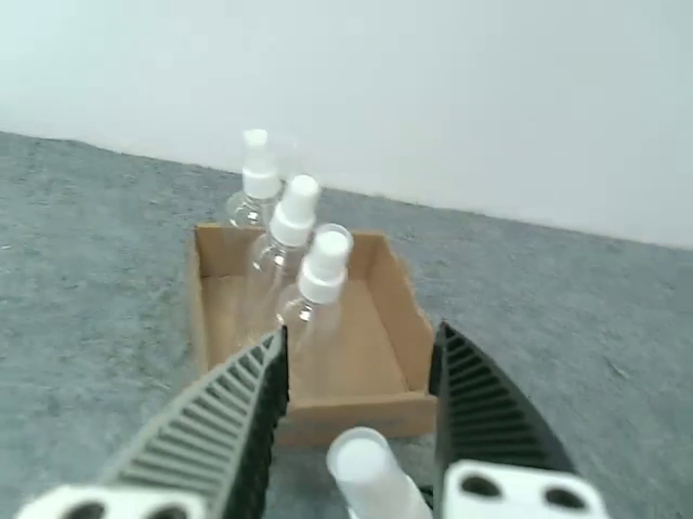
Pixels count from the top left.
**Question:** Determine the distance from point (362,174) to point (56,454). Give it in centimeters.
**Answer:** Approximately 41.9 cm.

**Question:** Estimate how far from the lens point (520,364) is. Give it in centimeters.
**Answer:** Approximately 45.8 cm.

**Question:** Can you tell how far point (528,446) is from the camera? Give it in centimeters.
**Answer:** Approximately 8.4 cm.

